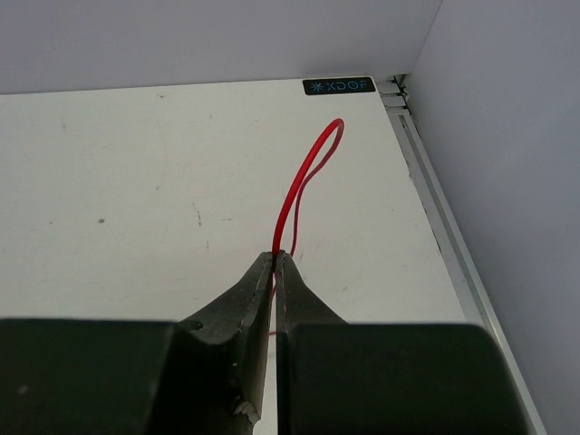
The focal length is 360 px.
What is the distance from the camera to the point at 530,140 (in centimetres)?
35.7

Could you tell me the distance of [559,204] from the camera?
1.089 feet

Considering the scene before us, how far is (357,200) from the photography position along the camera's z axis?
1.466ft

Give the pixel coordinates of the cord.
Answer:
(304,180)

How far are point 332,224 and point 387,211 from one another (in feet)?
0.241

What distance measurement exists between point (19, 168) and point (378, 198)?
0.449 metres

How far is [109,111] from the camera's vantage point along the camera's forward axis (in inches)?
19.16

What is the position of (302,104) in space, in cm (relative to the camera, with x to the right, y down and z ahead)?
(1.7, -17.3, 51.9)

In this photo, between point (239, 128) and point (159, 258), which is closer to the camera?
point (159, 258)

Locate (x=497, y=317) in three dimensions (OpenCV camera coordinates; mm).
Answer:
(247, 113, 420)

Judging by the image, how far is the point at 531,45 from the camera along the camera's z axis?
13.56 inches

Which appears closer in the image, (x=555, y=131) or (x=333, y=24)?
(x=555, y=131)

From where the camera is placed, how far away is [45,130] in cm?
46.4

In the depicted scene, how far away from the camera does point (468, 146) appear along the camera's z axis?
449 millimetres

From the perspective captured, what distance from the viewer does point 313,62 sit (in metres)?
0.530

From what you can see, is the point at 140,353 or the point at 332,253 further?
the point at 332,253

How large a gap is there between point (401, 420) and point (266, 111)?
1.680ft

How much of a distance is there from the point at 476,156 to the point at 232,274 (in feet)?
1.080
